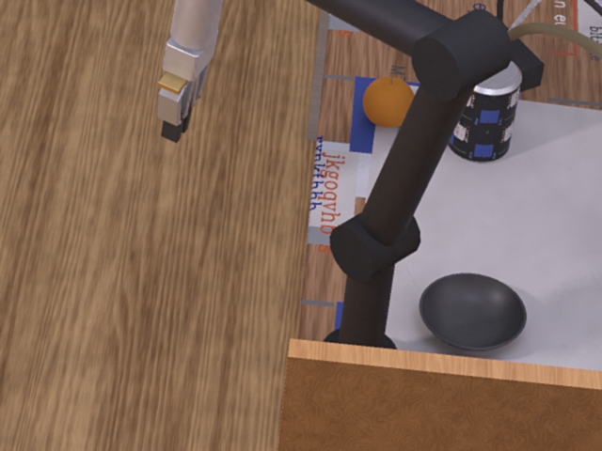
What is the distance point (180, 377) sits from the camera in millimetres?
3440

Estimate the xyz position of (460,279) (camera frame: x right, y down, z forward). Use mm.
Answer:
(172, 58, 2507)

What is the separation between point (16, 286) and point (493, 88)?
46.12 inches

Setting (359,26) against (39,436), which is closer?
(359,26)

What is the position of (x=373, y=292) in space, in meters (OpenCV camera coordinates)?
(0.072, 0.067, 2.309)

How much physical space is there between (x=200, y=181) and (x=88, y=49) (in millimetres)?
382

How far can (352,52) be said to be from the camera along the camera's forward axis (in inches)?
110.91

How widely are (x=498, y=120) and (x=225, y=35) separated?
57.80 inches

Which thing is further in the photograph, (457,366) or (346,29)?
(346,29)

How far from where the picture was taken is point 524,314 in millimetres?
2469

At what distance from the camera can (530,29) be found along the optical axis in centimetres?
268.4

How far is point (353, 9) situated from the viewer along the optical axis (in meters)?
2.128

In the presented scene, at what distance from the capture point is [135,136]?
12.568 feet

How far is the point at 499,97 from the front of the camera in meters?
2.613

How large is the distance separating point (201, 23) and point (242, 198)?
140.1 centimetres

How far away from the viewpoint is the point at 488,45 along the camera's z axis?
204.7 centimetres

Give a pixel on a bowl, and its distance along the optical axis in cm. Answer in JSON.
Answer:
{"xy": [472, 312], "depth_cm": 249.7}

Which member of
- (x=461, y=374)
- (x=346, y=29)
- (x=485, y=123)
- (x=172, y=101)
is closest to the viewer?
(x=461, y=374)
